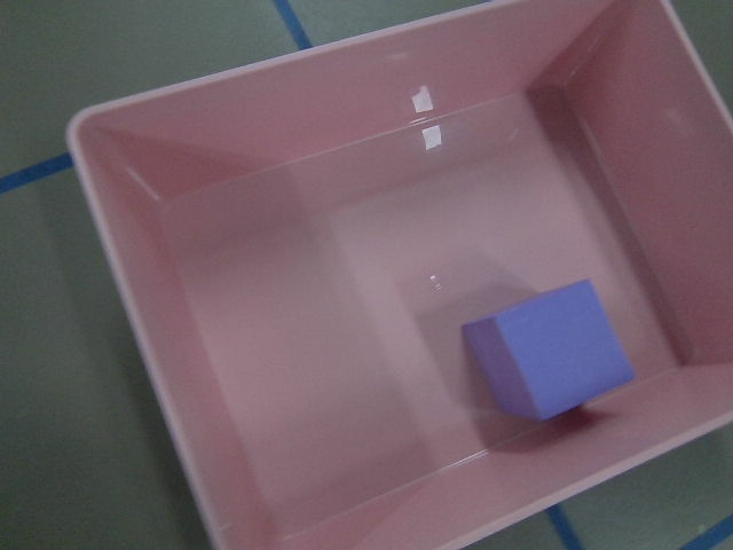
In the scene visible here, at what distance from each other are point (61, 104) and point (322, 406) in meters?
0.26

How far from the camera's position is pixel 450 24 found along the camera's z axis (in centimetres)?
28.3

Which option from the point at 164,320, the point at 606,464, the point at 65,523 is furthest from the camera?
the point at 65,523

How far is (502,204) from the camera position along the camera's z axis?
367 millimetres

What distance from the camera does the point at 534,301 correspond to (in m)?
0.30

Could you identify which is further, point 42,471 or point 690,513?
point 690,513

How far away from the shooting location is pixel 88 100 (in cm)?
35.2

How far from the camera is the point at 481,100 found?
37.6 cm

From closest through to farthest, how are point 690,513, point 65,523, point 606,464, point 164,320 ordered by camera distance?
point 606,464 → point 164,320 → point 65,523 → point 690,513

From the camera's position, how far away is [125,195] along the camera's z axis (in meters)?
0.29

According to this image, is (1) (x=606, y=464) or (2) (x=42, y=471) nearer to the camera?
(1) (x=606, y=464)

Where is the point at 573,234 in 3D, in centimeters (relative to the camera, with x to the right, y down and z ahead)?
(14.3, -3.0, 36.9)

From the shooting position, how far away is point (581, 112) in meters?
0.38

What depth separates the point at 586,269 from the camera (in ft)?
1.20

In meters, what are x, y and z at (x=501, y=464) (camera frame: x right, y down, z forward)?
(0.079, 0.110, 0.312)

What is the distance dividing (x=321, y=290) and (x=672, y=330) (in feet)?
0.79

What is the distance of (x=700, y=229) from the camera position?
322mm

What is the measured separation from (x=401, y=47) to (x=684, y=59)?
15.7cm

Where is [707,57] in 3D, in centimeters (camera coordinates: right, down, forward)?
(26.8, -17.2, 41.5)

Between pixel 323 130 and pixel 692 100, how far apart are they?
0.699 feet

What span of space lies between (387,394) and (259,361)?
0.08 meters

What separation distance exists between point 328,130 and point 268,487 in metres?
0.22

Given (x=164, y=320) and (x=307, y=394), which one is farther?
(x=307, y=394)
